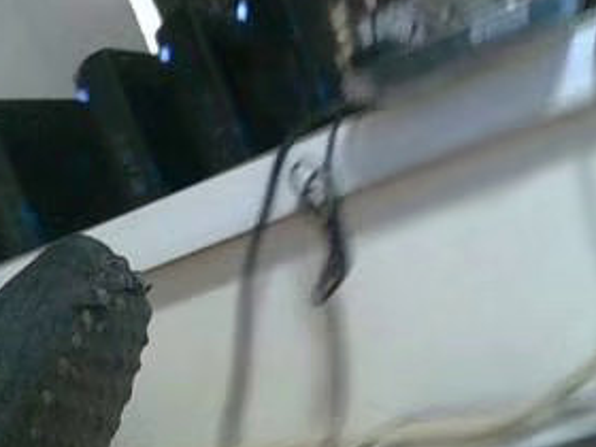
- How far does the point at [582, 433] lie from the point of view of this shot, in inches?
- about 18.1 inches
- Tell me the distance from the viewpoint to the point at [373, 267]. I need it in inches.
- about 19.7 inches
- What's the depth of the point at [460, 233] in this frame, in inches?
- about 18.9 inches
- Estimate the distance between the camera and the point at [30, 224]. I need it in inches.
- about 23.0 inches
